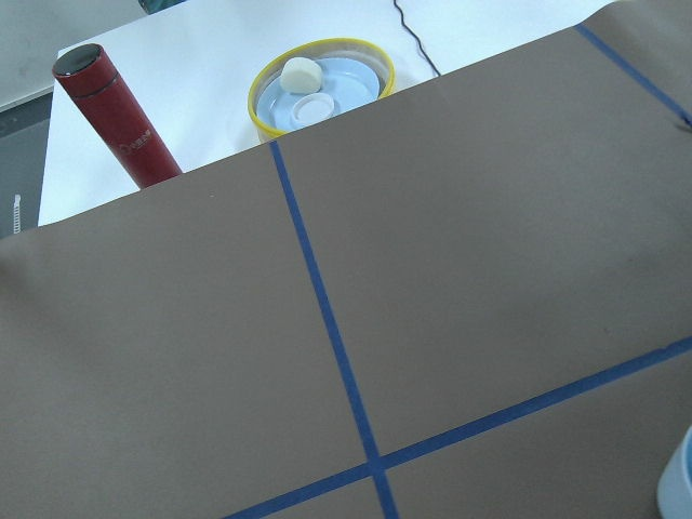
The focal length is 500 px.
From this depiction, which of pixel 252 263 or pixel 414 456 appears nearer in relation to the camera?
pixel 414 456

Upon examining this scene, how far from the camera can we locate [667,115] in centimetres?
50.0

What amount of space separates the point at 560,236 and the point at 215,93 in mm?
642

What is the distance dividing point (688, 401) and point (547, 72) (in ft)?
1.242

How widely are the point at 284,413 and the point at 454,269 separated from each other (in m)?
0.195

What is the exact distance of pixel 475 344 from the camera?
0.414 meters

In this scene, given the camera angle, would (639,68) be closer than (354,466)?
No

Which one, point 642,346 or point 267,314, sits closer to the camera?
point 642,346

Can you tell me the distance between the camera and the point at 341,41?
2.499ft

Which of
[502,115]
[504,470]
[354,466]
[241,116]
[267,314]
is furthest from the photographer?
[241,116]

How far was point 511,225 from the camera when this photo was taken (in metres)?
0.469

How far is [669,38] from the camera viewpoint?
1.828 feet

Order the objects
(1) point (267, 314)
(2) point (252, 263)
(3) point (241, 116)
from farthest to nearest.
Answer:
(3) point (241, 116) > (2) point (252, 263) > (1) point (267, 314)

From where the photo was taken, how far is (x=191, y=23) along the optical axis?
101.2 centimetres

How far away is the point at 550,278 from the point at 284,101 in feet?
1.578

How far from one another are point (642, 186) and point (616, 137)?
66 millimetres

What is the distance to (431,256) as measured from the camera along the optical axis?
469mm

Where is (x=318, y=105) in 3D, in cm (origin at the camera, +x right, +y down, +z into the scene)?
(-4.0, -22.6, 72.5)

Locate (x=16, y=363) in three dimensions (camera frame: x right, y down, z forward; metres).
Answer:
(-0.333, 0.103, 0.505)

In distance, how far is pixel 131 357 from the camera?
480 millimetres

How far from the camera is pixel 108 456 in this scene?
1.407ft

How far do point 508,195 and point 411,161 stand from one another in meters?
0.110

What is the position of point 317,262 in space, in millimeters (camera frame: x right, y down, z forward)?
(-28, 1, 494)
